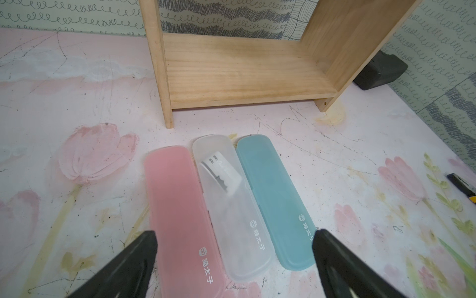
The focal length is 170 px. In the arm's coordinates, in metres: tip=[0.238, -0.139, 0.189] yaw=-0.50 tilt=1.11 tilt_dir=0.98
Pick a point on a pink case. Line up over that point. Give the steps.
Pink case: pixel (189, 260)
Going straight down, the gripper lands at: (213, 260)
Offset right in the image ≈ -0.032 m
Offset up in the image ≈ 0.000 m
Image right, in the arm's axes = (cos(yaw), sin(yaw)) = (cos(-0.50), sin(-0.50)) = (0.878, -0.479)
Image up, in the arm's axes = (-sin(yaw), cos(yaw)) = (0.479, 0.878)
Move = offset right × image right + offset up × image up = -0.032 × (0.878, -0.479) + 0.000 × (0.479, 0.878) = (-0.028, 0.015) m
New position = tip + move = (0.238, -0.139) + (-0.028, 0.015) = (0.210, -0.124) m
Length of the move = √((-0.028)² + 0.015²) = 0.032 m
Lined up already (within 0.02 m)? 0.032 ≥ 0.02, so no
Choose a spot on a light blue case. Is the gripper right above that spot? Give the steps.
Light blue case: pixel (291, 228)
Going straight down, the gripper lands at: (213, 260)
Offset right in the image ≈ 0.117 m
Offset up in the image ≈ 0.040 m
Image right, in the arm's axes = (cos(yaw), sin(yaw)) = (cos(-0.50), sin(-0.50)) = (0.878, -0.479)
Image up, in the arm's axes = (-sin(yaw), cos(yaw)) = (0.479, 0.878)
Move = offset right × image right + offset up × image up = 0.117 × (0.878, -0.479) + 0.040 × (0.479, 0.878) = (0.122, -0.021) m
New position = tip + move = (0.238, -0.139) + (0.122, -0.021) = (0.360, -0.160) m
Length of the move = √(0.122² + (-0.021)²) = 0.124 m
Lined up (within 0.02 m)? 0.124 ≥ 0.02, so no
